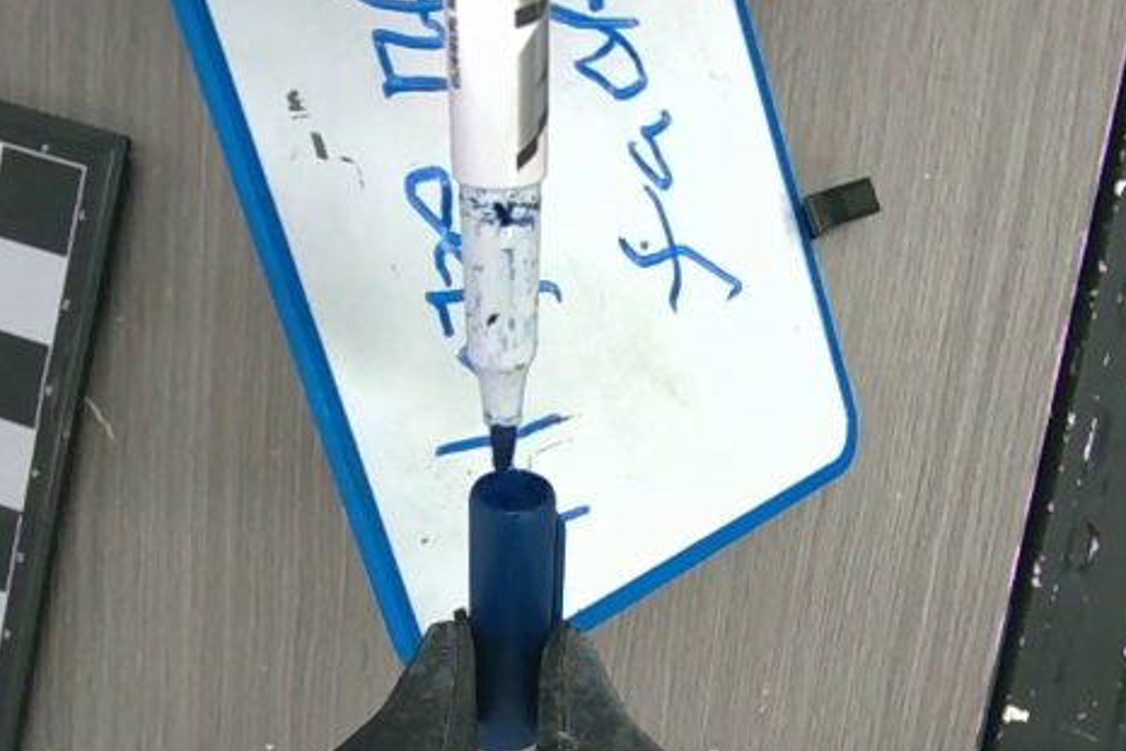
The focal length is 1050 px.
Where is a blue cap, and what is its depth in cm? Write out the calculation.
Pixel: (515, 563)
Edges: (469, 600), (561, 600)
Apparent span = 561 - 469 = 92 px
Real span ≈ 1.2 cm
Depth = focal length * real span / apparent span = 1050 * 1.2 / 92 = 13.7 cm
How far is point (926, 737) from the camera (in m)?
0.409
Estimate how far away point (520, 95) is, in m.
0.100
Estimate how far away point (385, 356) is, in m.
0.240
